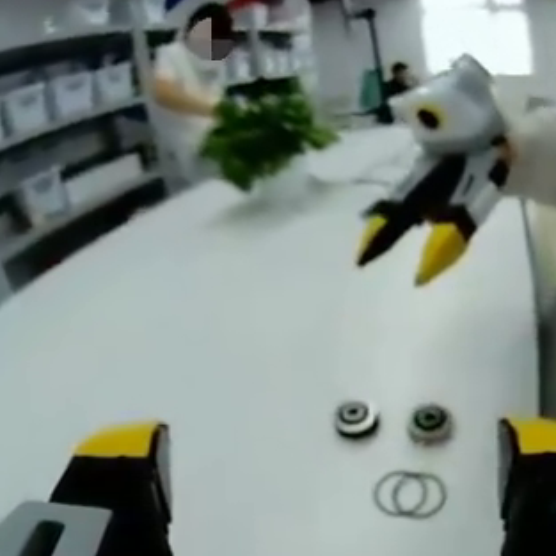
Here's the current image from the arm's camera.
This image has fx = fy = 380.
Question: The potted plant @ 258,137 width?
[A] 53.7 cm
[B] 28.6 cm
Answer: B

